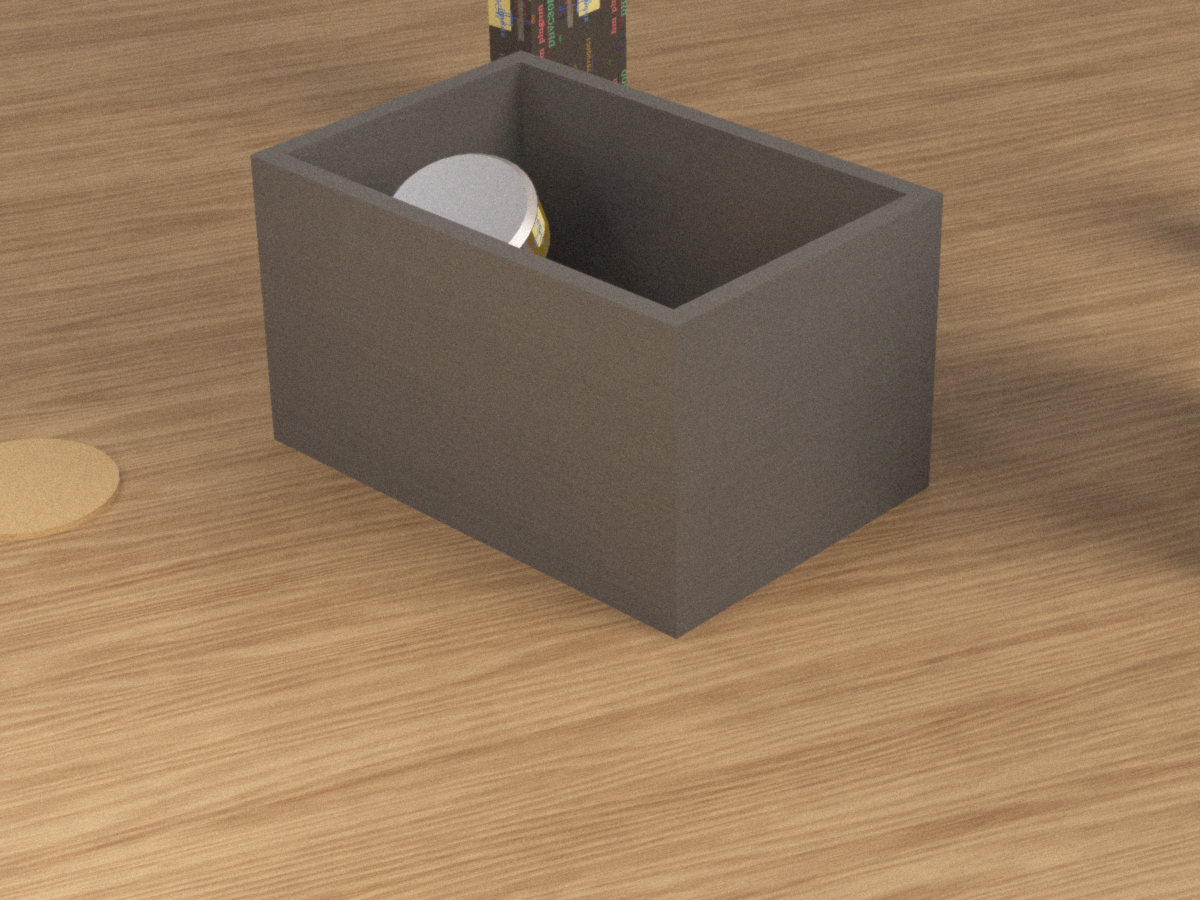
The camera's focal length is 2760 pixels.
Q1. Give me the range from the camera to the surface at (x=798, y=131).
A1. About 1.90 m.

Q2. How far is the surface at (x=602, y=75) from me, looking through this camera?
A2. About 1.84 m.

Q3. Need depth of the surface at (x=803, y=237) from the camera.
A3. About 1.45 m.

